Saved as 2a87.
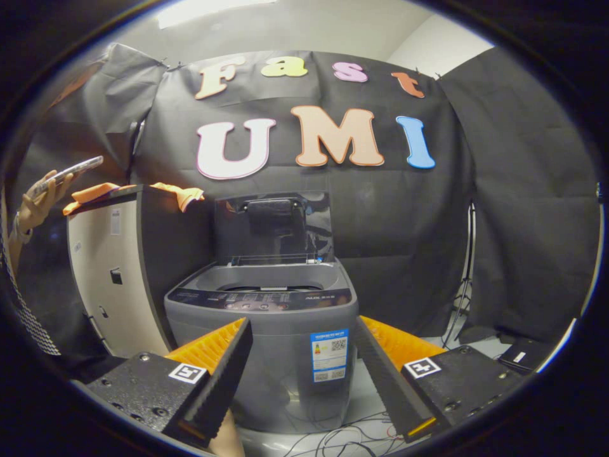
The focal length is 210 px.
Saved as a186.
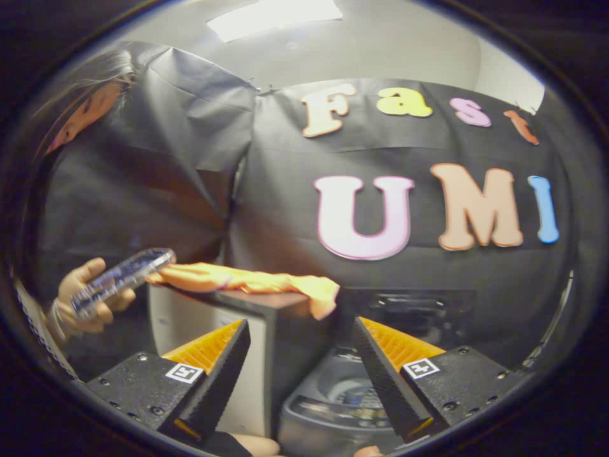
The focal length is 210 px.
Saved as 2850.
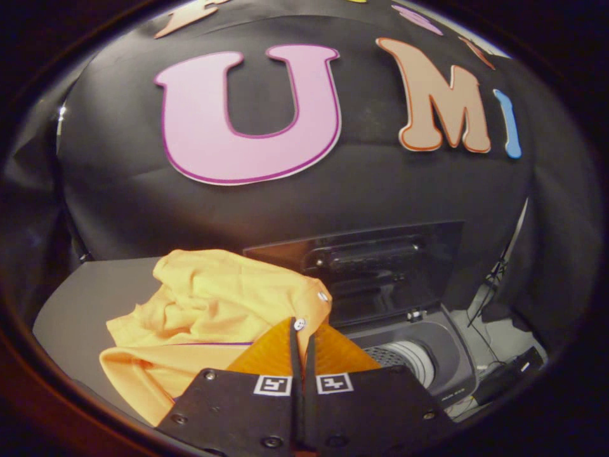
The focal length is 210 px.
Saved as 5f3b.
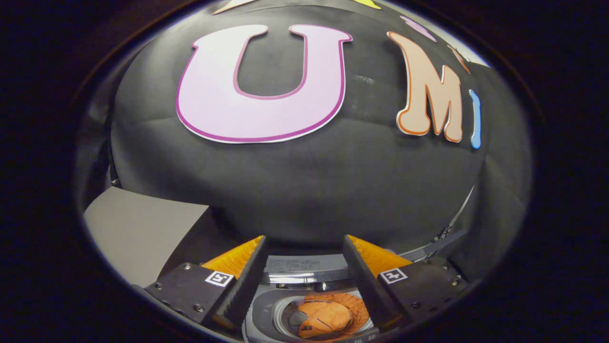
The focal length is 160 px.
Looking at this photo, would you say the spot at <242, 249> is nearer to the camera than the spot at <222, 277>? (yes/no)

No

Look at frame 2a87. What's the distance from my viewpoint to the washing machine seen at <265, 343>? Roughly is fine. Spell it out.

Twenty-four centimetres

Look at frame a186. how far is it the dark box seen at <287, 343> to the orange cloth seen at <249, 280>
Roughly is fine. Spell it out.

Twelve centimetres

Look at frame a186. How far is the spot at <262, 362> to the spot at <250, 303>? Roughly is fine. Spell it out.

Nine centimetres

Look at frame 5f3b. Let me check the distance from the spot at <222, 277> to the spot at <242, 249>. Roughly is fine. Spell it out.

Five centimetres

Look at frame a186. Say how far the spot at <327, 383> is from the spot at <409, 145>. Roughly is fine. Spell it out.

Eighty-two centimetres

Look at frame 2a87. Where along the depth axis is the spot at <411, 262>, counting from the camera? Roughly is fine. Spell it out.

Seventy-three centimetres

